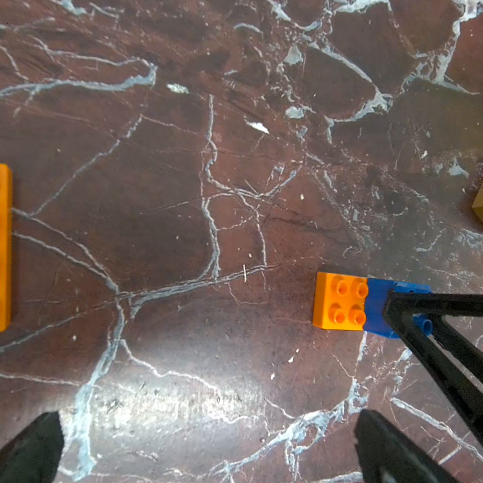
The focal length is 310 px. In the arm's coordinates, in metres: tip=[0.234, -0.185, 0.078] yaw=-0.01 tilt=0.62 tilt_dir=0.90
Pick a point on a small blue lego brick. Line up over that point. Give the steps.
Small blue lego brick: at (379, 287)
Spot straight below the gripper: (155, 358)
Error right in the image ≈ 0.136 m
Error up in the image ≈ 0.029 m
Image right, in the arm's axes = (cos(yaw), sin(yaw)) = (cos(-0.01), sin(-0.01)) = (1.000, -0.010)
Image up, in the arm's axes = (-sin(yaw), cos(yaw)) = (0.010, 1.000)
Move = error right × image right + error up × image up = 0.136 × (1.000, -0.010) + 0.029 × (0.010, 1.000) = (0.136, 0.028) m
New position = tip + move = (0.234, -0.185) + (0.136, 0.028) = (0.370, -0.157) m
Distance to move = √(0.136² + 0.028²) = 0.139 m
Lined up before moving (within 0.02 m)? 0.139 ≥ 0.02, so no
